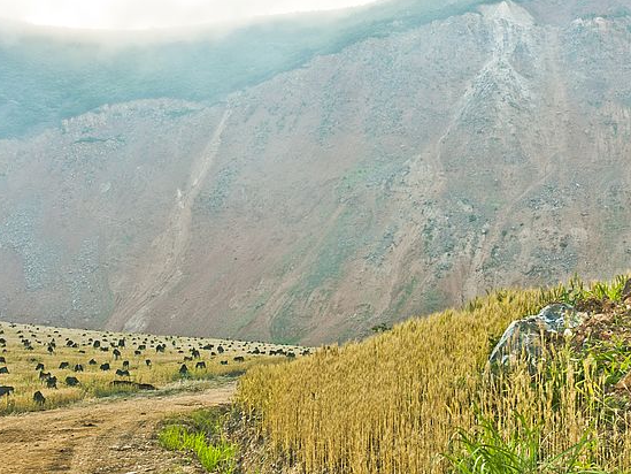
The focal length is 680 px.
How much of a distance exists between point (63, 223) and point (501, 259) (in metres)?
48.2

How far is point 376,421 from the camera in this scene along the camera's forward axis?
22.9ft

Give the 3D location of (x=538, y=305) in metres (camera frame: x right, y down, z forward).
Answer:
(2.99, 0.92, 8.94)

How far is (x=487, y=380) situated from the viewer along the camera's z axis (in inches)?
275

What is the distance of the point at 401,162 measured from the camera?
67554mm

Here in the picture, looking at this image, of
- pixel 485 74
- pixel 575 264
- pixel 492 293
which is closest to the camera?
pixel 492 293

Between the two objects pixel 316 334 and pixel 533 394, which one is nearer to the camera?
pixel 533 394

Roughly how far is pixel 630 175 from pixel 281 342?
1370 inches

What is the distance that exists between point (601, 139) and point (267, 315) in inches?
1433

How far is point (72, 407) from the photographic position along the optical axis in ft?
52.1

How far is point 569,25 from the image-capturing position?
75.6 meters

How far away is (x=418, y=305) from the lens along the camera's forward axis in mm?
54834

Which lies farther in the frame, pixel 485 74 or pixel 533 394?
pixel 485 74

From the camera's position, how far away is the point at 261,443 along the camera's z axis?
9.63 m

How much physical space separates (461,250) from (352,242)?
1019 cm

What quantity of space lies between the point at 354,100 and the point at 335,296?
27776 mm

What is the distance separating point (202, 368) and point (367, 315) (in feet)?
102

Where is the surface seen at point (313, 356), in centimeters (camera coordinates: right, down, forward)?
(-3, 216, 1227)

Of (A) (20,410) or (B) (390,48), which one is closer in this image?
(A) (20,410)

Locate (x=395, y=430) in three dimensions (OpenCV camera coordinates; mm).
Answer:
(804, 1930, 6660)

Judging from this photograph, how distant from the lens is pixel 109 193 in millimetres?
78996

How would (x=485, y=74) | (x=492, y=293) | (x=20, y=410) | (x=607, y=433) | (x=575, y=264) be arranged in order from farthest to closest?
1. (x=485, y=74)
2. (x=575, y=264)
3. (x=20, y=410)
4. (x=492, y=293)
5. (x=607, y=433)

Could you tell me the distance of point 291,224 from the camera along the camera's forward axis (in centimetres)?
6784
